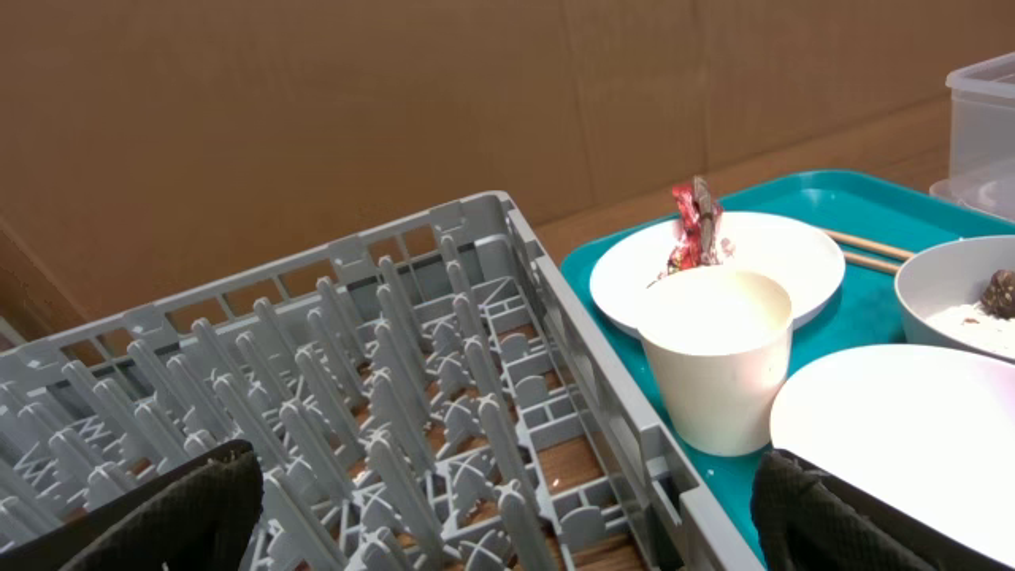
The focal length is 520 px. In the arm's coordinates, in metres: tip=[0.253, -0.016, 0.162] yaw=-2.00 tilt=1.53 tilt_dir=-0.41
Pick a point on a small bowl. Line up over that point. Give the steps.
Small bowl: pixel (942, 278)
Going straight down, the gripper lands: below the picture
Error right in the picture ≈ 0.236 m
Error up in the picture ≈ 0.207 m
Picture right, in the arm's axes = (cos(yaw), sin(yaw)) = (cos(-2.00), sin(-2.00)) = (-0.416, -0.909)
Picture up, in the arm's axes = (-sin(yaw), cos(yaw)) = (0.909, -0.416)
Move = error right × picture right + error up × picture up = 0.236 × (-0.416, -0.909) + 0.207 × (0.909, -0.416) = (0.090, -0.301) m
New position = tip + move = (0.253, -0.016) + (0.090, -0.301) = (0.343, -0.317) m
Length of the move = √(0.090² + (-0.301)²) = 0.314 m
Lined up to begin with (within 0.02 m)? 0.314 ≥ 0.02, so no
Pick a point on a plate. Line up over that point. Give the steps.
Plate: pixel (893, 413)
Going straight down, the gripper lands: below the picture
Error right in the picture ≈ 0.154 m
Error up in the picture ≈ 0.119 m
Picture right, in the arm's axes = (cos(yaw), sin(yaw)) = (cos(-2.00), sin(-2.00)) = (-0.416, -0.909)
Picture up, in the arm's axes = (-sin(yaw), cos(yaw)) = (0.909, -0.416)
Move = error right × picture right + error up × picture up = 0.154 × (-0.416, -0.909) + 0.119 × (0.909, -0.416) = (0.044, -0.189) m
New position = tip + move = (0.253, -0.016) + (0.044, -0.189) = (0.297, -0.205) m
Length of the move = √(0.044² + (-0.189)²) = 0.194 m
Lined up to begin with (within 0.02 m)? 0.194 ≥ 0.02, so no
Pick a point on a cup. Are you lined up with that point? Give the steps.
Cup: pixel (717, 318)
Going straight down, the gripper lands: below the picture
Error right in the picture ≈ 0.091 m
Error up in the picture ≈ 0.171 m
Picture right, in the arm's axes = (cos(yaw), sin(yaw)) = (cos(-2.00), sin(-2.00)) = (-0.416, -0.909)
Picture up, in the arm's axes = (-sin(yaw), cos(yaw)) = (0.909, -0.416)
Move = error right × picture right + error up × picture up = 0.091 × (-0.416, -0.909) + 0.171 × (0.909, -0.416) = (0.118, -0.154) m
New position = tip + move = (0.253, -0.016) + (0.118, -0.154) = (0.371, -0.170) m
Length of the move = √(0.118² + (-0.154)²) = 0.194 m
Lined up (within 0.02 m)? 0.194 ≥ 0.02, so no
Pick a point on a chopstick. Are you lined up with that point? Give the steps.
Chopstick: pixel (861, 260)
Going straight down, the gripper lands: below the picture
Error right in the picture ≈ 0.233 m
Error up in the picture ≈ 0.281 m
Picture right, in the arm's axes = (cos(yaw), sin(yaw)) = (cos(-2.00), sin(-2.00)) = (-0.416, -0.909)
Picture up, in the arm's axes = (-sin(yaw), cos(yaw)) = (0.909, -0.416)
Move = error right × picture right + error up × picture up = 0.233 × (-0.416, -0.909) + 0.281 × (0.909, -0.416) = (0.159, -0.329) m
New position = tip + move = (0.253, -0.016) + (0.159, -0.329) = (0.412, -0.345) m
Length of the move = √(0.159² + (-0.329)²) = 0.365 m
Lined up (within 0.02 m)? 0.365 ≥ 0.02, so no
